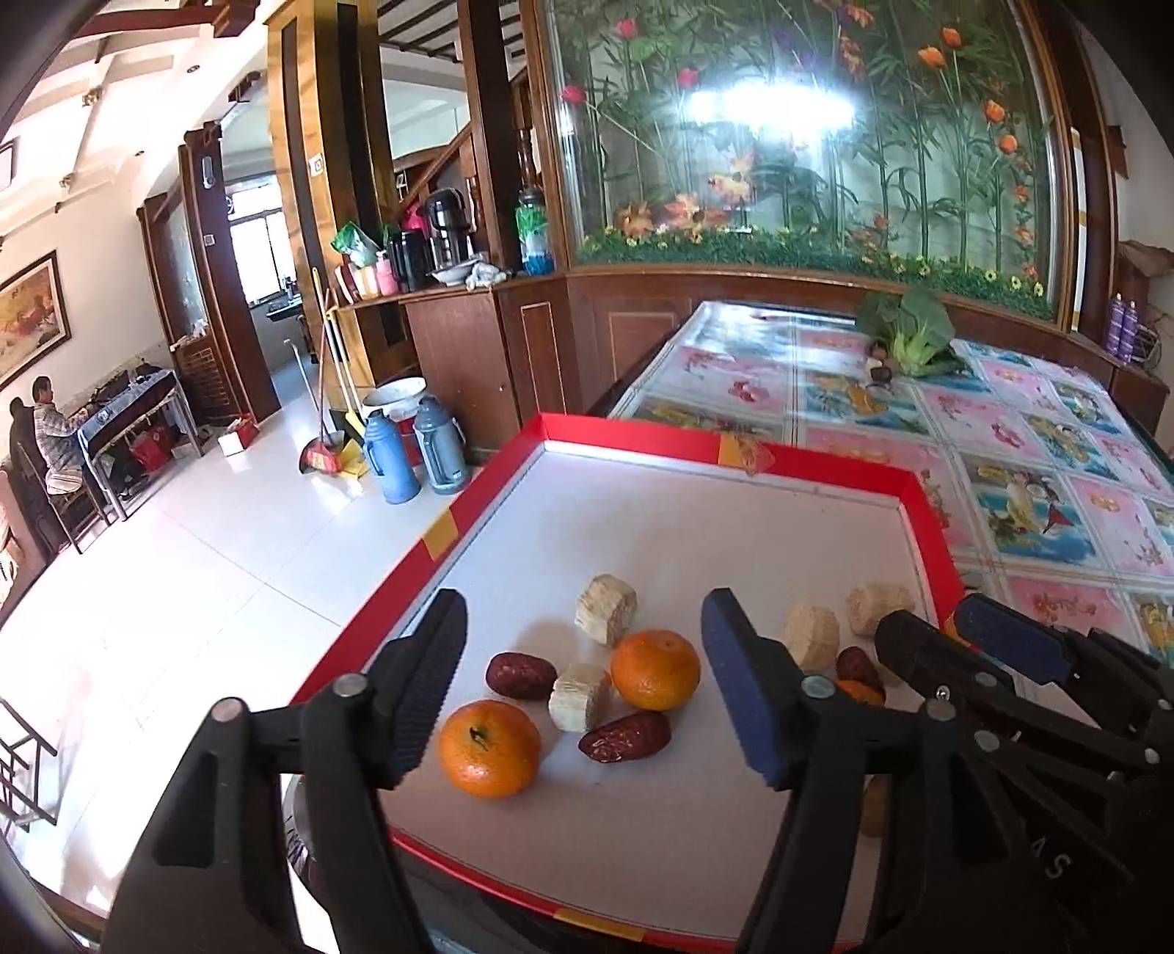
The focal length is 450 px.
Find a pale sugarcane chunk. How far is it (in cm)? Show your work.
Position in the image: (605, 610)
Edges: (588, 635), (623, 582)
Apparent size = √((623 - 588)² + (635 - 582)²) = 64 px
True size ≈ 2.5 cm
Depth = focal length × true size / apparent size = 450 × 2.5 / 64 = 17.6 cm
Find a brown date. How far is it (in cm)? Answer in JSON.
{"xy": [633, 737], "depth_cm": 13.2}
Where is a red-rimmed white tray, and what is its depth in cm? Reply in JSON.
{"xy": [658, 849], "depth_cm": 10.7}
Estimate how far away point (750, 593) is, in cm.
19.5
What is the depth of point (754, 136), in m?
0.943
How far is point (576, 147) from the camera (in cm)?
114.2
